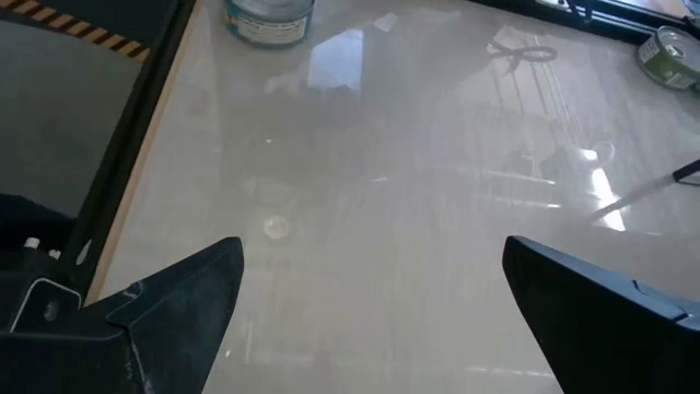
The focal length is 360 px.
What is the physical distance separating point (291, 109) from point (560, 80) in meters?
0.33

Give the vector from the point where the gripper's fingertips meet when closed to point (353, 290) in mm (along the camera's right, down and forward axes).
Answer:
(-7, 45, 135)

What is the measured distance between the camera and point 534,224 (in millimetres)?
309

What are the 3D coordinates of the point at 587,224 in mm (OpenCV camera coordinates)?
(221, 25, 325)

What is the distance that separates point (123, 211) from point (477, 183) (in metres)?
0.28

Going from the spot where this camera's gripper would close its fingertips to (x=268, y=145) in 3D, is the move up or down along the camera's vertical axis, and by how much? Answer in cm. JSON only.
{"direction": "up", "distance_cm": 6.0}

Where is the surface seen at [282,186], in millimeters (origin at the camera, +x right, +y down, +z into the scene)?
(-49, -8, 268)

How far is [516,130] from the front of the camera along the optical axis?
361mm

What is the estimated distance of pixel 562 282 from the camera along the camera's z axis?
0.08m

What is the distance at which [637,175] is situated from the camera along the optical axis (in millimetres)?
374

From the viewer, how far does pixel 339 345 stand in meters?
0.23

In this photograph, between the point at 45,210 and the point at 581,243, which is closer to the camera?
the point at 45,210

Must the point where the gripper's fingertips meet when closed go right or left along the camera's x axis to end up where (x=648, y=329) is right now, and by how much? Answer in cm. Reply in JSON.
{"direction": "right", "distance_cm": 4.3}

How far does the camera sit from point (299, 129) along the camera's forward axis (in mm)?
297

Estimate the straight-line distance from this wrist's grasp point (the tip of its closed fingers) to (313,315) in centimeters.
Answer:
13.8

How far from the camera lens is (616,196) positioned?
1.151ft

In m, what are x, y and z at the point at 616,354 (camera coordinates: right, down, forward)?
(0.053, 0.031, 0.070)

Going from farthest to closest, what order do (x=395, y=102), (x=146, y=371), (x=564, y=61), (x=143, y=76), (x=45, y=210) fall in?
(x=564, y=61), (x=395, y=102), (x=143, y=76), (x=45, y=210), (x=146, y=371)

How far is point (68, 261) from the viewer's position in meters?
0.21

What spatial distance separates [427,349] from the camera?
0.24 m

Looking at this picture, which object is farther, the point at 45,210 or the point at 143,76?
the point at 143,76

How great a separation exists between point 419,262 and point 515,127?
194 millimetres

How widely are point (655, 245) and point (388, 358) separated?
0.953ft

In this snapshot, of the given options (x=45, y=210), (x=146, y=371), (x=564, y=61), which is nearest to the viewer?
(x=146, y=371)

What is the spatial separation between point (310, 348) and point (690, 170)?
1.397ft

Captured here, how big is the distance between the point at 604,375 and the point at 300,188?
0.22 meters

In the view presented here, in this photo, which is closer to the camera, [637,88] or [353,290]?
[353,290]
